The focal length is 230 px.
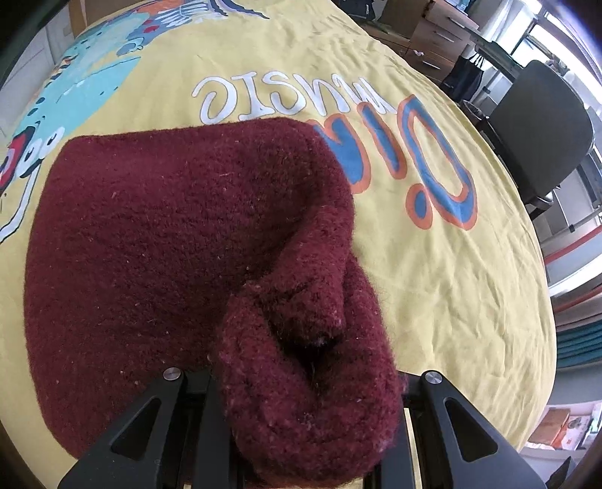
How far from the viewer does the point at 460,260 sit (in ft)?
0.75

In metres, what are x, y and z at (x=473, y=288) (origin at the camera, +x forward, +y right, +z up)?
(0.222, 0.204, -0.042)

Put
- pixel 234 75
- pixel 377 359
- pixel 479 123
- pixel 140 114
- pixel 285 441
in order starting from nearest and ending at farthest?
pixel 285 441 → pixel 377 359 → pixel 140 114 → pixel 234 75 → pixel 479 123

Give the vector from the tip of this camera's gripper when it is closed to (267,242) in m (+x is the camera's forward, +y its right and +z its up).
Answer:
(0.002, -0.020, 0.041)

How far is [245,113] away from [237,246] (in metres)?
0.22

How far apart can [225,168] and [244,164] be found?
0.01 meters

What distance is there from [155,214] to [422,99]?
527mm

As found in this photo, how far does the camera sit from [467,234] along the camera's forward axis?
245mm

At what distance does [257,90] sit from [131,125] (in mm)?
195

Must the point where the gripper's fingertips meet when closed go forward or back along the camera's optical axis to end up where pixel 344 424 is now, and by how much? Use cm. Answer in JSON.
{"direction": "back", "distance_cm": 8.3}

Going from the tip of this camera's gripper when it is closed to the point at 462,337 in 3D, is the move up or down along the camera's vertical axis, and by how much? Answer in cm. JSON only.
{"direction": "down", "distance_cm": 5.9}

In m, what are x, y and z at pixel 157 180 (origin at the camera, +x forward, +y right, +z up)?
(0.130, -0.099, 0.050)

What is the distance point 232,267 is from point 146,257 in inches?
2.16

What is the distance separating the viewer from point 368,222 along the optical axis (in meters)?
0.22

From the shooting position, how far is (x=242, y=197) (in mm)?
138

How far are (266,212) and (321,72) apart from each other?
0.37 metres

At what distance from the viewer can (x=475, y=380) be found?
189mm

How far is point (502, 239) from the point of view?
26.4 centimetres

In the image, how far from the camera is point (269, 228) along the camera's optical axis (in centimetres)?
13.4

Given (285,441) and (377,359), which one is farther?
(377,359)

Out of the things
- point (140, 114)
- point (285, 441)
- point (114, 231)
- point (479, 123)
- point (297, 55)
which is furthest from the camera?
point (479, 123)

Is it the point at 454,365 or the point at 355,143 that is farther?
the point at 355,143

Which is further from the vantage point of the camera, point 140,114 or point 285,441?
point 140,114

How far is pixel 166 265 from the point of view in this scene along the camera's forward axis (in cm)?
11.7

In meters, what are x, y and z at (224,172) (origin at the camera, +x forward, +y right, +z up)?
(0.142, -0.053, 0.054)

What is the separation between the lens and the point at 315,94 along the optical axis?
0.966 feet

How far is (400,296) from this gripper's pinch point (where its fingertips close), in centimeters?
11.4
